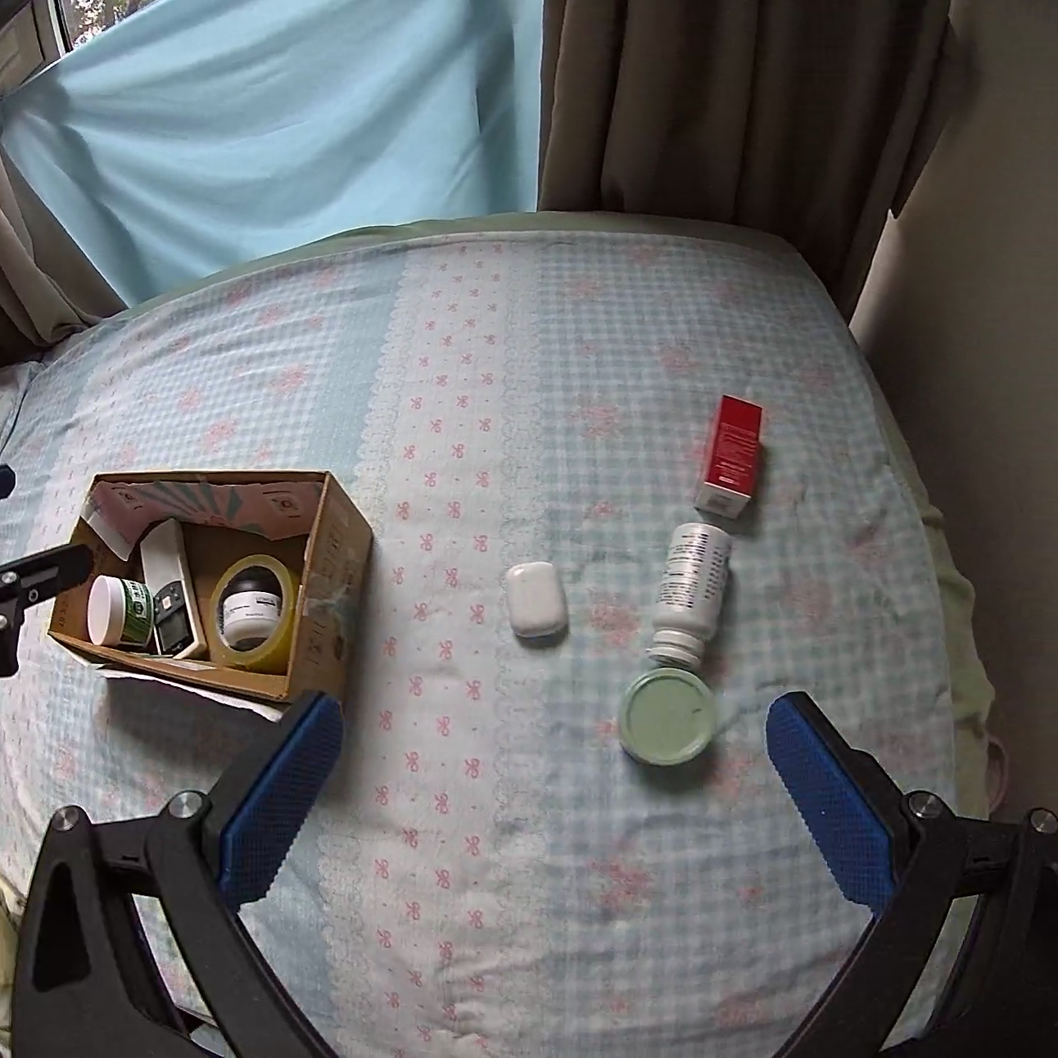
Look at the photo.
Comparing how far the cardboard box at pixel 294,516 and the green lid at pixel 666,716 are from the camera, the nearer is the green lid.
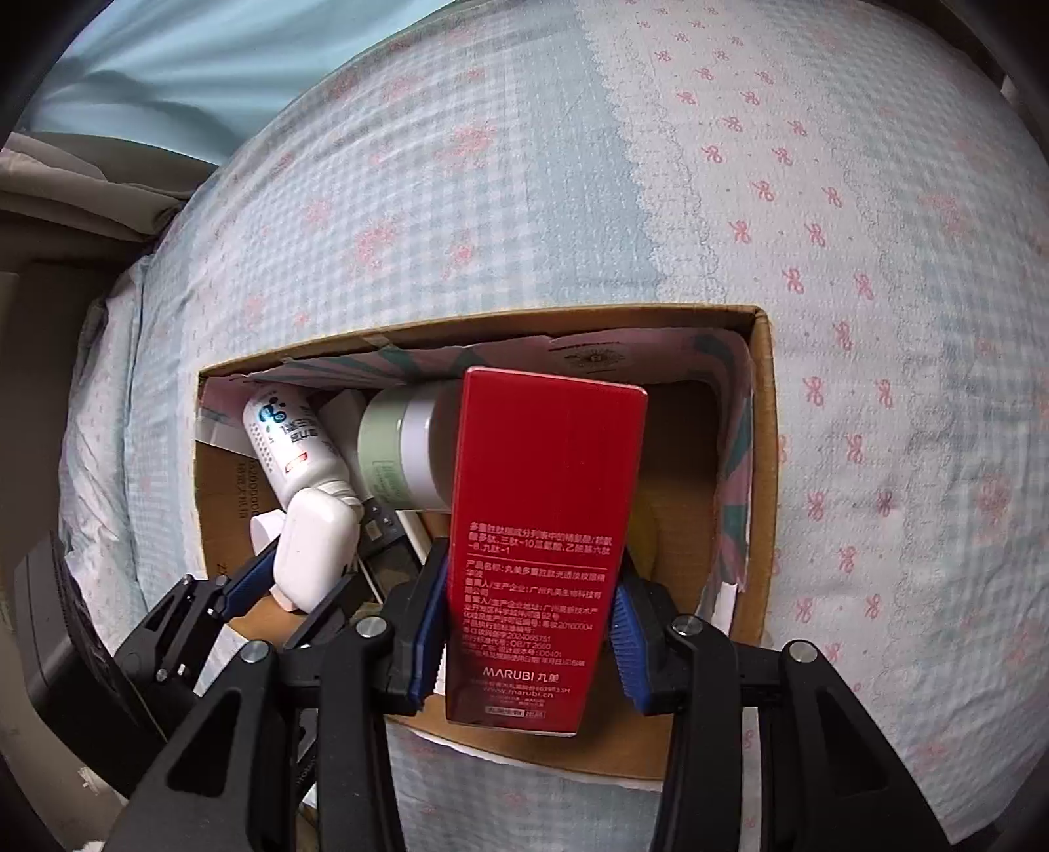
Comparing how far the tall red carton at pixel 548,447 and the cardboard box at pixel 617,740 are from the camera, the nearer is the tall red carton.
